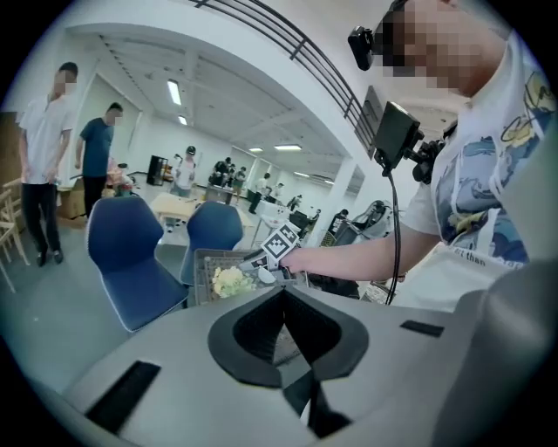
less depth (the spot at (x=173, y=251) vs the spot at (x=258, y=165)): the spot at (x=173, y=251)
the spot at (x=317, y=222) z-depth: 3.11 m
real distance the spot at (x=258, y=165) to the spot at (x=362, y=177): 3.98 m
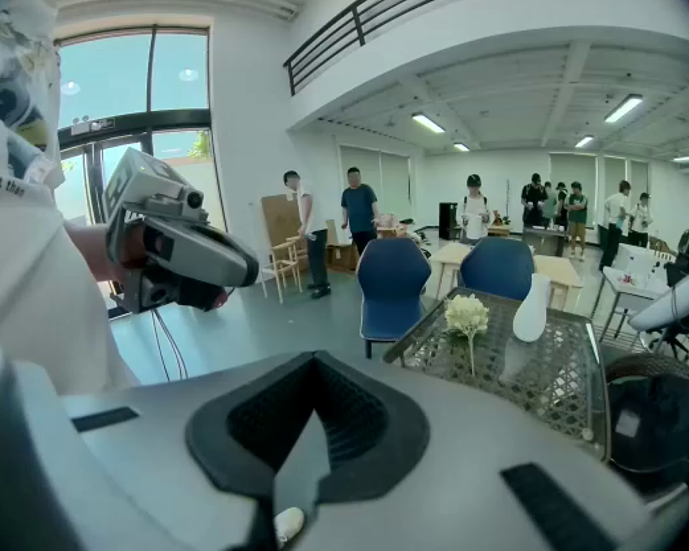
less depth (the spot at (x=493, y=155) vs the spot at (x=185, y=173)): the spot at (x=185, y=173)
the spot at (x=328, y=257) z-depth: 3.75 m
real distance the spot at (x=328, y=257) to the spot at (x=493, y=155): 5.50 m
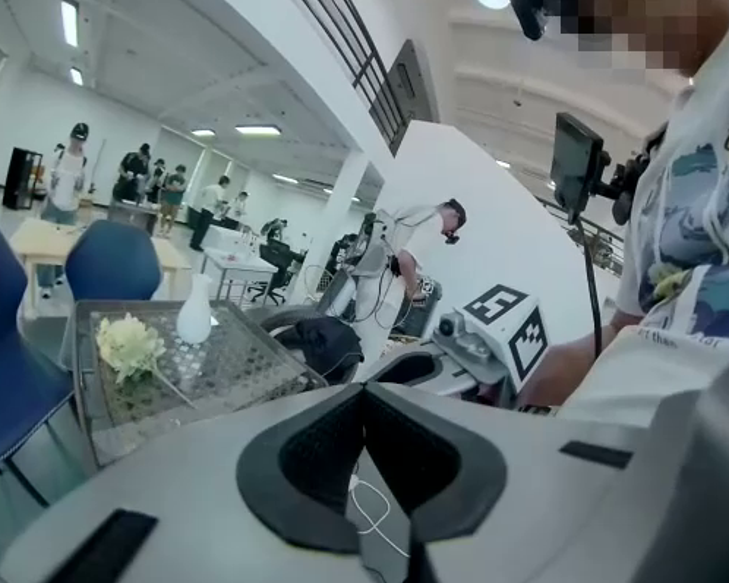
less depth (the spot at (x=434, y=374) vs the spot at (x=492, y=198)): the spot at (x=434, y=374)
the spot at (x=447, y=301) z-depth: 3.32 m
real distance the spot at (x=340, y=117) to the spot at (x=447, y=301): 2.90 m
